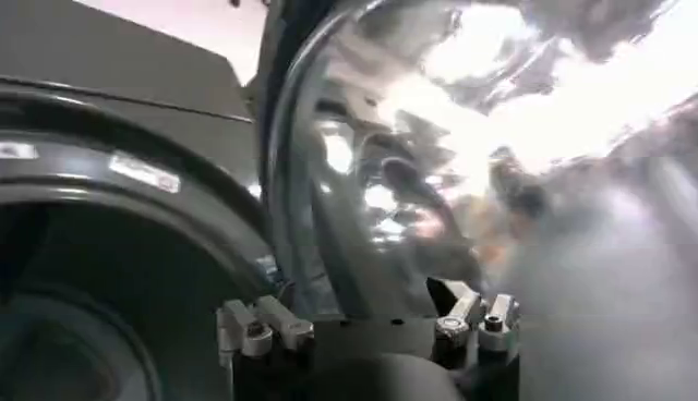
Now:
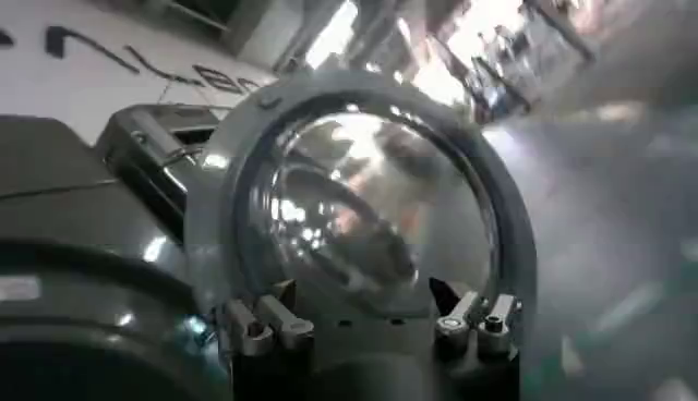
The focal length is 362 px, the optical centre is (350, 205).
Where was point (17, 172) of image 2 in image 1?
[188, 95]
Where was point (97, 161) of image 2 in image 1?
[241, 100]
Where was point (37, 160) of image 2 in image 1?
[202, 89]
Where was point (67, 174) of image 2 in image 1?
[218, 106]
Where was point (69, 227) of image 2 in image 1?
[209, 148]
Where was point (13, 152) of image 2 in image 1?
[189, 78]
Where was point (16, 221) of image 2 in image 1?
[178, 133]
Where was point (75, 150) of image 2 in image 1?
[229, 89]
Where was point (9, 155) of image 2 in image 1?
[186, 80]
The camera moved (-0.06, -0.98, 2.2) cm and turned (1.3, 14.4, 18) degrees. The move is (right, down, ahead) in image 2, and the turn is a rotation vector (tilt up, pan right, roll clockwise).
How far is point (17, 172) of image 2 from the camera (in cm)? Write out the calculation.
In image 1: (188, 95)
Lens distortion: small
Without the rotation = (188, 95) rotated by (-1.3, -14.4, -18) degrees = (33, 166)
Disparity in x = 33 - 17 = 16 px
Pixels from centre = 33 - 350 = -317 px
Depth = (focal length * move right - pixels from centre * move ahead) / disparity = (362 * (-0.06) - (-317) * 2.2) / 16 = (-21.72 - (-697.4)) / 16 = 675.68 / 16 = 42.2 cm
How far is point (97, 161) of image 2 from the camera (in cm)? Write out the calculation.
In image 1: (241, 100)
Lens distortion: small
Without the rotation = (241, 100) rotated by (-1.3, -14.4, -18) degrees = (103, 155)
Disparity in x = 103 - 97 = 6 px, too small to triangulate
Depth ~ 52.4 cm
